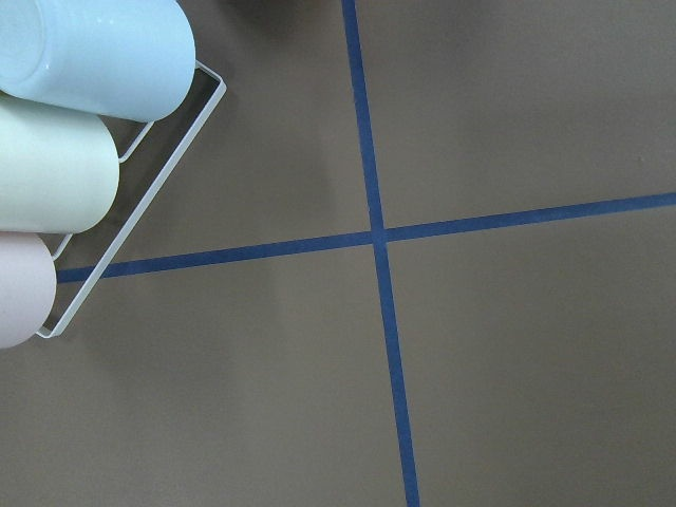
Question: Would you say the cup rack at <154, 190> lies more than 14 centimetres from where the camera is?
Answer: Yes.

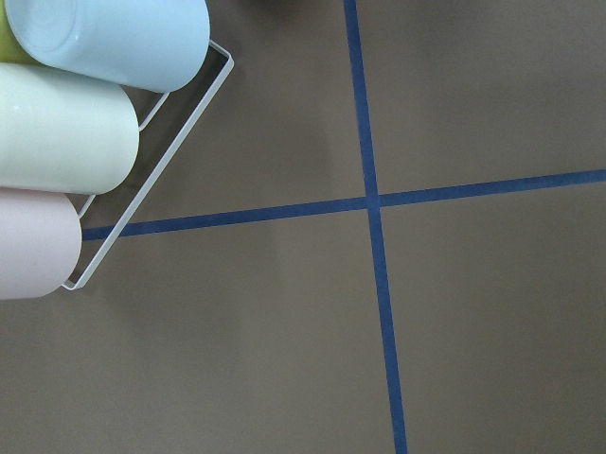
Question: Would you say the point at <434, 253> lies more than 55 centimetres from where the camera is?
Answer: No.

